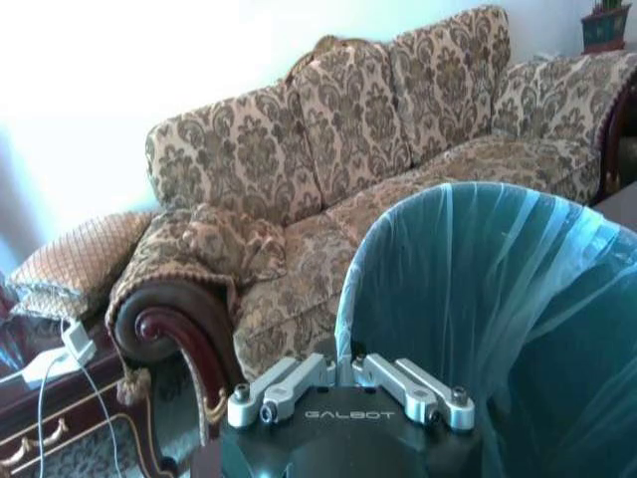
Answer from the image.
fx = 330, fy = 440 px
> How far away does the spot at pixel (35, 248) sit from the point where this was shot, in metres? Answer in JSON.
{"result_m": 1.626}
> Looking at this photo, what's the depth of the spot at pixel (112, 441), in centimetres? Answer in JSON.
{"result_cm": 118.3}
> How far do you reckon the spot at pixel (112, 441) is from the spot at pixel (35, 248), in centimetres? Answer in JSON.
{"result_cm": 96.7}
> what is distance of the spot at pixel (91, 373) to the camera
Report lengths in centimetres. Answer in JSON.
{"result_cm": 105.8}
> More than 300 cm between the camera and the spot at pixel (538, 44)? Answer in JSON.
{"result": false}
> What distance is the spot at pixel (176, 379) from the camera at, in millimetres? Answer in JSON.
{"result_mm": 1208}
